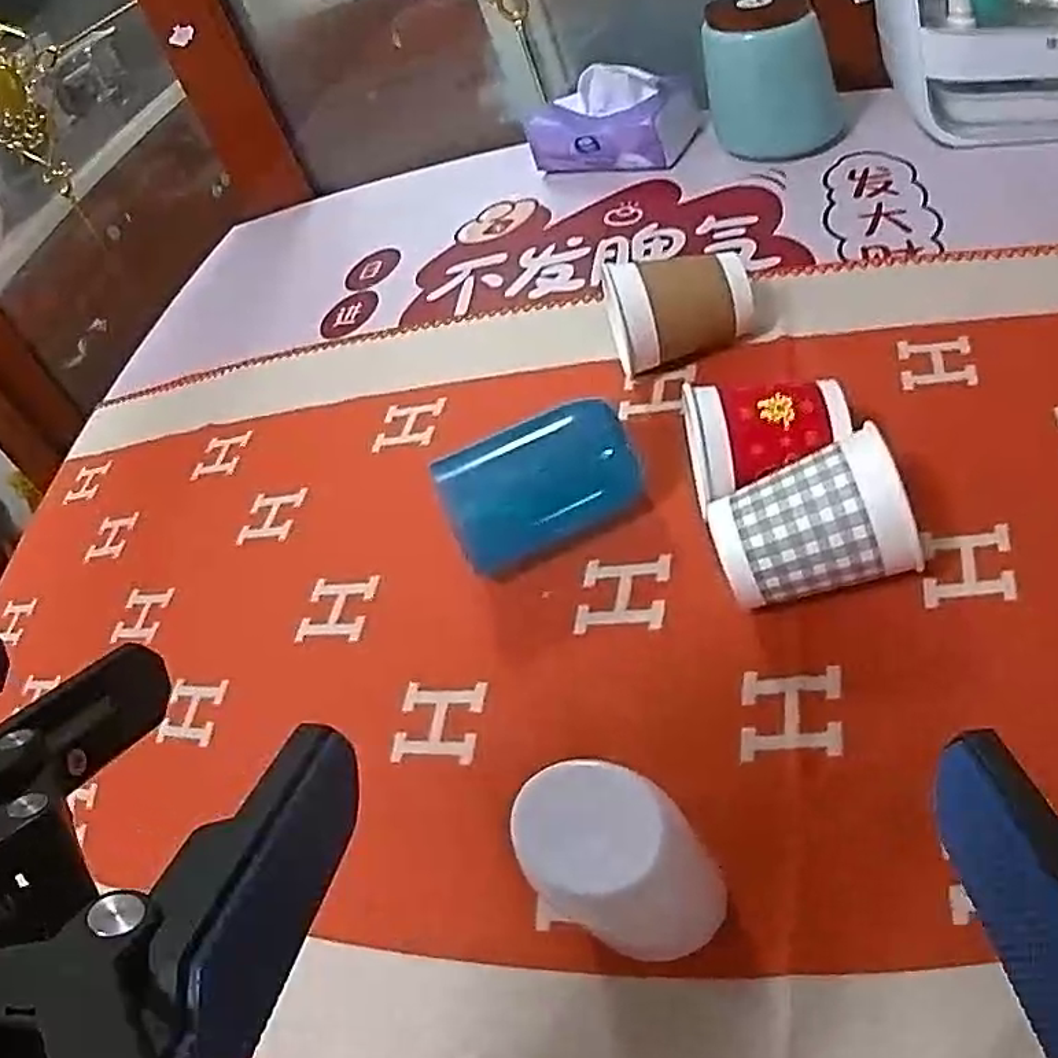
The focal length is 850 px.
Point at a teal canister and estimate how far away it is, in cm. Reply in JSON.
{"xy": [765, 61], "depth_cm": 62.1}
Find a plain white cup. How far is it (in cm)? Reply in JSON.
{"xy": [605, 848], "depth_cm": 26.2}
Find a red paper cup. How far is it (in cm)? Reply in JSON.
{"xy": [743, 432], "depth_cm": 41.0}
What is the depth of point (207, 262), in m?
0.882
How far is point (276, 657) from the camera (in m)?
0.470
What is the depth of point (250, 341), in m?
0.721
